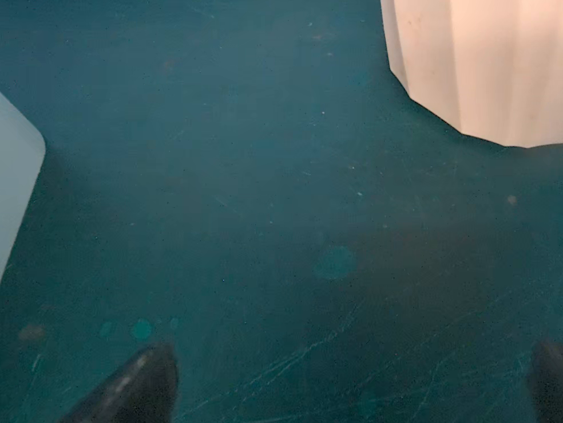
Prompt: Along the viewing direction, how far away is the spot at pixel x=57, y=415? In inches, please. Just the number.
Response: 6.8

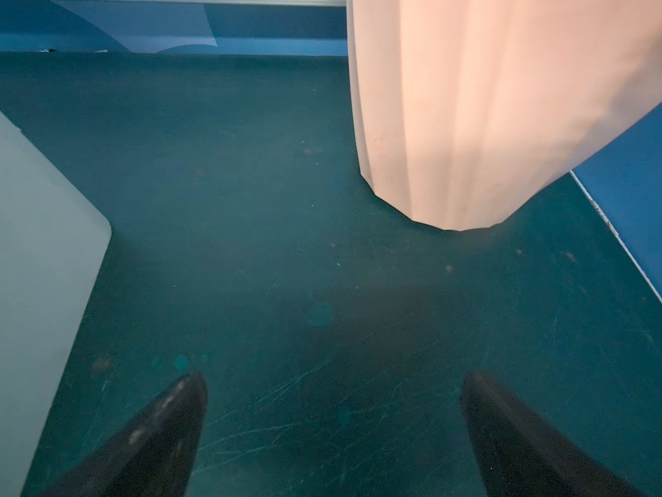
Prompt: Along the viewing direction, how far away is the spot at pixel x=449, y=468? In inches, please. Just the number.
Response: 5.8

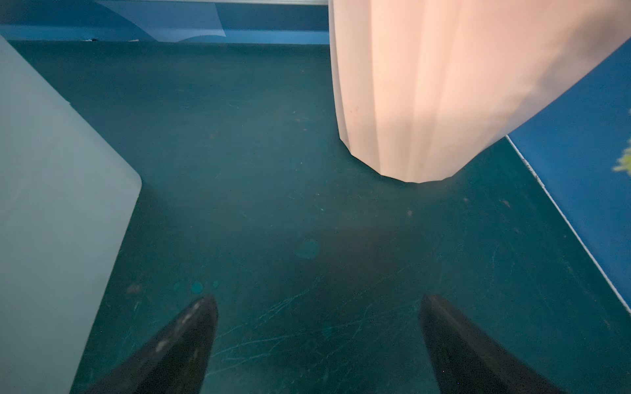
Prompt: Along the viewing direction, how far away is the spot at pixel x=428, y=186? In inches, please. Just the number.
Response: 8.7

